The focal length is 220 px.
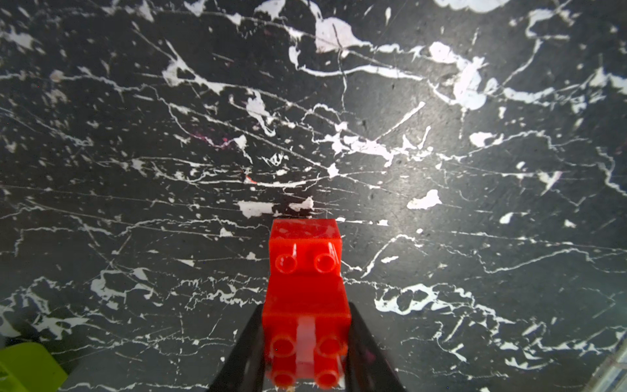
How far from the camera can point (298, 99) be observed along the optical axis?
106 millimetres

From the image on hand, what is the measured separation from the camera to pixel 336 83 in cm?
10.4

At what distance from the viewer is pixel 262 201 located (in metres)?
0.123

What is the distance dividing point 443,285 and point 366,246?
0.204 feet

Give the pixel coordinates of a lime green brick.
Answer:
(27, 367)

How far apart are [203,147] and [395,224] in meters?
0.114

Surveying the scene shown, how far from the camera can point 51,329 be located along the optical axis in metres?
0.148

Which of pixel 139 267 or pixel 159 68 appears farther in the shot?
pixel 139 267

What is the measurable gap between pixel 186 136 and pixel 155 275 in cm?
8.6

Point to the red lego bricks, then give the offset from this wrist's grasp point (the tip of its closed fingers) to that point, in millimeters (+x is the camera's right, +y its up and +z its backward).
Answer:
[306,271], offset (0, 20, 7)

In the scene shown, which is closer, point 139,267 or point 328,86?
point 328,86

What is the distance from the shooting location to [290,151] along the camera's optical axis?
11.4cm

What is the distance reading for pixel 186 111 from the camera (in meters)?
0.107

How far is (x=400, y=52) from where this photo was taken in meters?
0.101

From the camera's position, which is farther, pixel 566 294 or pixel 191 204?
pixel 566 294

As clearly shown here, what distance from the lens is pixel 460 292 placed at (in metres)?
0.148

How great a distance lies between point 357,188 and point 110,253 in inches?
5.88

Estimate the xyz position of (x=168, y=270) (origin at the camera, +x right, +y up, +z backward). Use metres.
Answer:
(-0.084, -0.045, -0.135)

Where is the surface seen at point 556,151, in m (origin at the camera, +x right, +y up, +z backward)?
(0.136, 0.021, -0.119)
